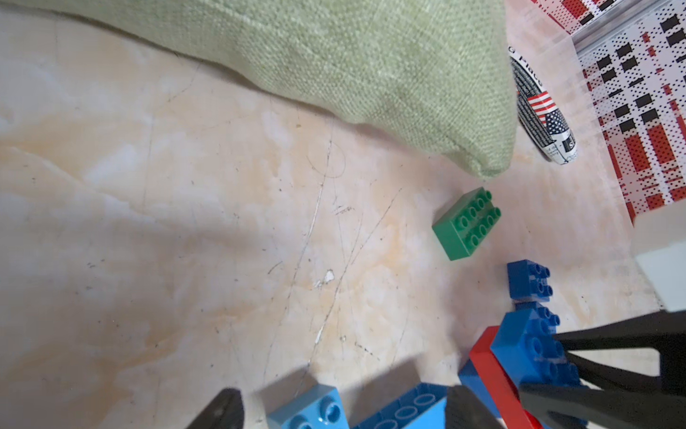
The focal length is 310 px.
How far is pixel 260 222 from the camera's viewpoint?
178 millimetres

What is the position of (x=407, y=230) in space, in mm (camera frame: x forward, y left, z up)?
(240, -49, -12)

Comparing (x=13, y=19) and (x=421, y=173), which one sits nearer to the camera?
(x=13, y=19)

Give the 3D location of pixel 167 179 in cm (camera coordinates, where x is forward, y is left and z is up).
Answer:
(15.8, 8.8, 1.6)

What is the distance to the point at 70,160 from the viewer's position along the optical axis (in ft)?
0.45

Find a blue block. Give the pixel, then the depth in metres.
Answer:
[521, 360], 0.173 metres

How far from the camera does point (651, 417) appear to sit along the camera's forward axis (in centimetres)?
13.4

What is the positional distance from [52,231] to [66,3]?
8.1cm

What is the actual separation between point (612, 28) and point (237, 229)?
0.84 m

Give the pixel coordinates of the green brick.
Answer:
[467,223]

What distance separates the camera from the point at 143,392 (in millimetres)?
129

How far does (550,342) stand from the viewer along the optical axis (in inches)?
7.32

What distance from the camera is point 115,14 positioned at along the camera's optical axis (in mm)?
117

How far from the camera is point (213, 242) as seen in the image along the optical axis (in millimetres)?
161

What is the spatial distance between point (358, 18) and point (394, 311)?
0.532 ft

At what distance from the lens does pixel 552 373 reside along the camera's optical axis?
178 millimetres

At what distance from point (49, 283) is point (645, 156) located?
837mm

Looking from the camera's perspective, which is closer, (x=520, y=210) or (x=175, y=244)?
(x=175, y=244)

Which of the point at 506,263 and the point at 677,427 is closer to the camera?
the point at 677,427
